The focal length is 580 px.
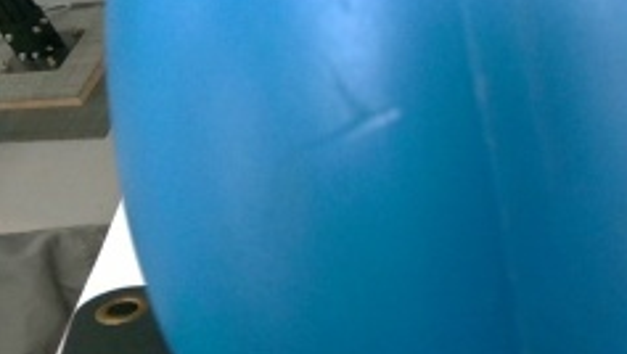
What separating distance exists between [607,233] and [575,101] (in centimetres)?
1.2

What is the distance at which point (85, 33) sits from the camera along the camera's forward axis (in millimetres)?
1650

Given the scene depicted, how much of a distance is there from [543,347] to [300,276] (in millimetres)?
23

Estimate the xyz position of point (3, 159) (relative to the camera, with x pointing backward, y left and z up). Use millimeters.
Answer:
(-1408, 700, 40)

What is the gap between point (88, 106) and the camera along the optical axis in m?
1.47

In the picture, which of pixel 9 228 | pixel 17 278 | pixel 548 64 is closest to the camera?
pixel 548 64

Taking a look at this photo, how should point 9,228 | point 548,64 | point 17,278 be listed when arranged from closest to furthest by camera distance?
point 548,64 → point 17,278 → point 9,228

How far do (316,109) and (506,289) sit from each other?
0.076 feet

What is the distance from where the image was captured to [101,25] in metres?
1.65

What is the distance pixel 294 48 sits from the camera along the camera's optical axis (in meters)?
0.05

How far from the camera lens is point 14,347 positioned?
361mm

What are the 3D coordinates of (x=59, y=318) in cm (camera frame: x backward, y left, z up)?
(-37.7, 15.5, -8.7)

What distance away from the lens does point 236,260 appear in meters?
0.06

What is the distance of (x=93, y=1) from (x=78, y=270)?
1571 millimetres

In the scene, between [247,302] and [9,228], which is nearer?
[247,302]

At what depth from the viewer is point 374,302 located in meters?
0.05

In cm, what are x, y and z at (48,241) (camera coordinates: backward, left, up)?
(-42.0, 17.9, -4.4)

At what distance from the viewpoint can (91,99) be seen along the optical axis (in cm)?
147.8

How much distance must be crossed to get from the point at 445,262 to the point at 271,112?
0.80 inches

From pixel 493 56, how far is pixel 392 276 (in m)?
0.02

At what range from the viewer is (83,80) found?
1.50m

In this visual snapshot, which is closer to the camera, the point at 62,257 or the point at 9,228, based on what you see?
the point at 62,257

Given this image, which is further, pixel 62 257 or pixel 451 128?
pixel 62 257
